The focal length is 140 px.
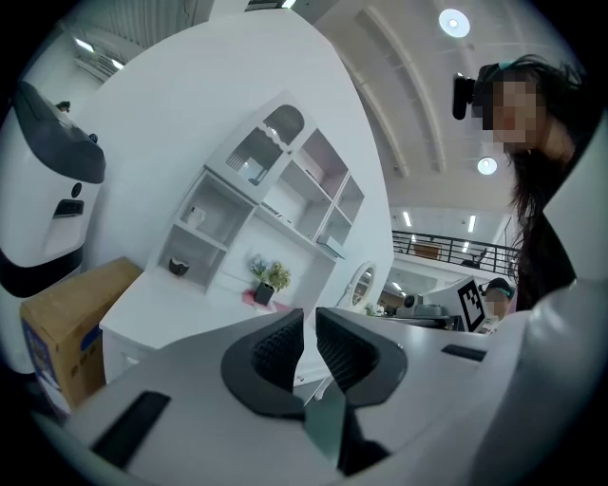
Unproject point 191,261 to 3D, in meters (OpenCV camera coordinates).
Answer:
(-0.662, 0.117, 0.703)

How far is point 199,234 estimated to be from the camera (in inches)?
21.01

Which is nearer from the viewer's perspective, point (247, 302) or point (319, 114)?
point (247, 302)

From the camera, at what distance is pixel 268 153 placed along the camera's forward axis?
638 mm

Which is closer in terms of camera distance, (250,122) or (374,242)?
(250,122)

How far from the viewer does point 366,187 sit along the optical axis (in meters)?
1.580

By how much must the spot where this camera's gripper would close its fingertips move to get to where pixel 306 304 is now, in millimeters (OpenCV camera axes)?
(1, 432, 941)

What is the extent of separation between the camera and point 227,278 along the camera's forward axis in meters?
0.831

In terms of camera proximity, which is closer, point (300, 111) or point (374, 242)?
point (300, 111)

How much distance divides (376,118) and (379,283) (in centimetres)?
480.6

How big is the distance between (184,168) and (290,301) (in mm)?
1185

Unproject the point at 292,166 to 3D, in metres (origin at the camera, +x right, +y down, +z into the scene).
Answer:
(-0.077, -0.440, 0.783)

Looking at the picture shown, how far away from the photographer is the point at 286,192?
0.994 m

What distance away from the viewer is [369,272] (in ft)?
6.161

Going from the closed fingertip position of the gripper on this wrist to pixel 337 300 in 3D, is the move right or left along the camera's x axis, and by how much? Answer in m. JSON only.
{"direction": "right", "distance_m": 0.361}

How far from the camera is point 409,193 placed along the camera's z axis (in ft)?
15.583

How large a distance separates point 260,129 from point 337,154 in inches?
21.92

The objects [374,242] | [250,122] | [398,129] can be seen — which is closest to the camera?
[250,122]

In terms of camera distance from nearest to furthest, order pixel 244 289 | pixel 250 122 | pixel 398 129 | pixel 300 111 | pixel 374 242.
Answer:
pixel 250 122 → pixel 300 111 → pixel 244 289 → pixel 374 242 → pixel 398 129

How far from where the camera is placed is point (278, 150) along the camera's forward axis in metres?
0.664

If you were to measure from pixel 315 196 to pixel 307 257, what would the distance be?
1.639ft

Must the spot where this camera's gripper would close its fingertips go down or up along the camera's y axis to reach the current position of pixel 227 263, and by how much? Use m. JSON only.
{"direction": "down", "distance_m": 0.084}

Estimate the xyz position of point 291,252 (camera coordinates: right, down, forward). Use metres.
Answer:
(-0.108, 0.089, 1.091)

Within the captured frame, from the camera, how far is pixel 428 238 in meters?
4.019

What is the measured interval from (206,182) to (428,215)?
272.52 inches

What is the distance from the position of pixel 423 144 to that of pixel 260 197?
18.063 ft

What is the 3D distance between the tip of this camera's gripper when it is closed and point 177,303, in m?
0.591
